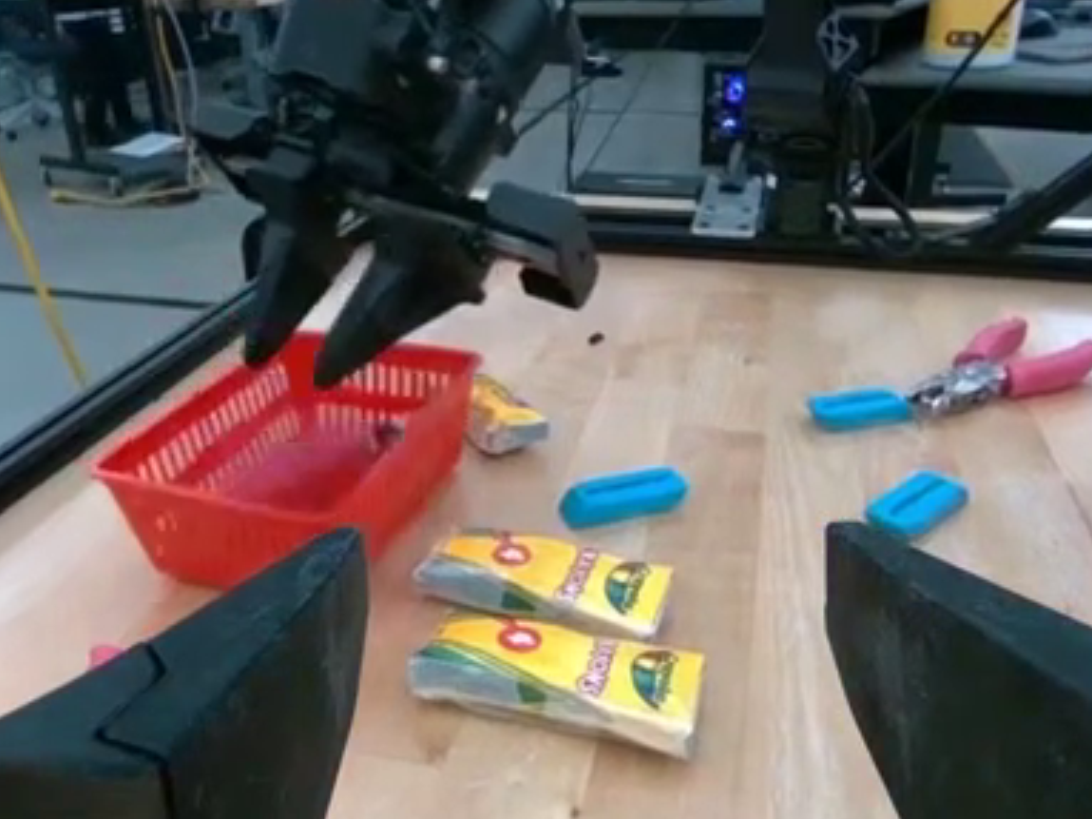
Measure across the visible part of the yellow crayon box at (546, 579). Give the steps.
Physical size ≈ 9.2 cm
Opposite edges: (429, 558), (664, 601)
Apparent size = √((664 - 429)² + (601 - 558)²) = 239 px
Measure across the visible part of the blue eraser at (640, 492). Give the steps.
Physical size ≈ 5.8 cm
Opposite edges: (559, 509), (685, 484)
Apparent size = √((685 - 559)² + (509 - 484)²) = 128 px
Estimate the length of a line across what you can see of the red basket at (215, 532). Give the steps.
Physical size ≈ 16.5 cm
Opposite edges: (153, 558), (474, 356)
Apparent size = √((474 - 153)² + (558 - 356)²) = 379 px
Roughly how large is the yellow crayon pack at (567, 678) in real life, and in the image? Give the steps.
Physical size ≈ 9.1 cm
Opposite edges: (425, 645), (697, 708)
Apparent size = √((697 - 425)² + (708 - 645)²) = 279 px
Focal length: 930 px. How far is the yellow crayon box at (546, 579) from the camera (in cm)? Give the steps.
Distance = focal length · physical size / apparent size = 930 · 9.2 / 239 = 35.8 cm
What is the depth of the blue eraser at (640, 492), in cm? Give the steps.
Distance = focal length · physical size / apparent size = 930 · 5.8 / 128 = 42.1 cm
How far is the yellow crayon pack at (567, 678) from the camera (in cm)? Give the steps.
Distance = focal length · physical size / apparent size = 930 · 9.1 / 279 = 30.3 cm
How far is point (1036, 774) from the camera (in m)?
0.069
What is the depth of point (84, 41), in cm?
423.5
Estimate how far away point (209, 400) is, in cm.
42.5
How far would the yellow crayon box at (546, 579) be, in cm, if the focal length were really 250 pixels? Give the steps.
Distance = focal length · physical size / apparent size = 250 · 9.2 / 239 = 9.6 cm
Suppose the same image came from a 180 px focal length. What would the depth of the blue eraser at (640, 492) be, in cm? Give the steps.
Distance = focal length · physical size / apparent size = 180 · 5.8 / 128 = 8.2 cm
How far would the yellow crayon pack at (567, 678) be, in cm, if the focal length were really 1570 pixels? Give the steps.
Distance = focal length · physical size / apparent size = 1570 · 9.1 / 279 = 51.2 cm
